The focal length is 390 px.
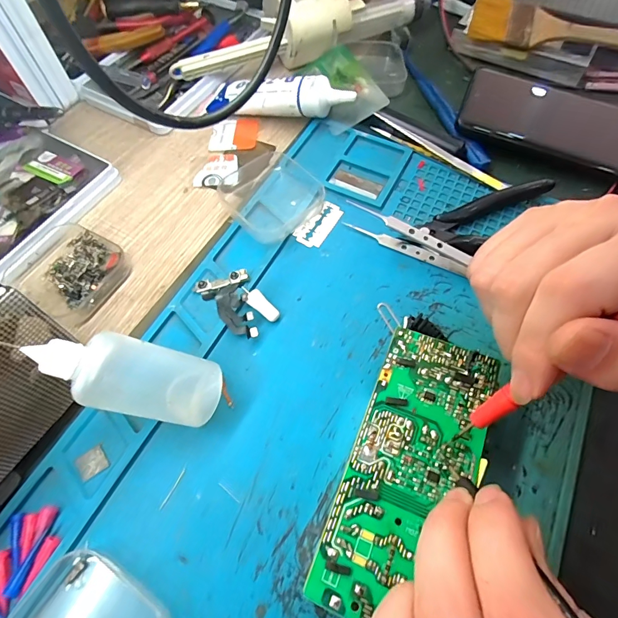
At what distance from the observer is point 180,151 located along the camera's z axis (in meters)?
0.323

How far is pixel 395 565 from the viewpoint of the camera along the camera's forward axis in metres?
0.163

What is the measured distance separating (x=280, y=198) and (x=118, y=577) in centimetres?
24.4

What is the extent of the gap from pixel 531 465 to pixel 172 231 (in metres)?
0.271

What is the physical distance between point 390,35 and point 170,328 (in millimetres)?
356

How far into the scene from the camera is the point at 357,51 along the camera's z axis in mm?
369

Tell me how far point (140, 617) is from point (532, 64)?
0.498 metres

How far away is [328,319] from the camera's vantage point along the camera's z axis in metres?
0.245

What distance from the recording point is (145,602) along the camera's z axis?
7.00 inches

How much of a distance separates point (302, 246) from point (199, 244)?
0.247 ft

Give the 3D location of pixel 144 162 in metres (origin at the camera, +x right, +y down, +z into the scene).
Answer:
(-0.134, -0.119, 0.314)

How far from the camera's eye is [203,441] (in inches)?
8.22

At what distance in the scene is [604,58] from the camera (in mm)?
369

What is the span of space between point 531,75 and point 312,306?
12.86 inches

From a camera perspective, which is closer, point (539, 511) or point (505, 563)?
point (505, 563)

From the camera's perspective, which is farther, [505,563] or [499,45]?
[499,45]

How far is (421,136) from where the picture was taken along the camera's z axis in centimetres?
30.7

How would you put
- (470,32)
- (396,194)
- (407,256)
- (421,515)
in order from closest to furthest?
(421,515) → (407,256) → (396,194) → (470,32)

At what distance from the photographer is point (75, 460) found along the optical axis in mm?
203

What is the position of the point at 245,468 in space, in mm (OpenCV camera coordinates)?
(-34, 84, 204)

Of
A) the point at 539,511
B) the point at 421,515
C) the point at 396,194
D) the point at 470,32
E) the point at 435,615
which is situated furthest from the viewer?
the point at 470,32

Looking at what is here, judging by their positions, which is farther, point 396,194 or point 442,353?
point 396,194

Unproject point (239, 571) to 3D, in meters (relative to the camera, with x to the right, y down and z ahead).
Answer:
(-0.033, 0.124, 0.183)
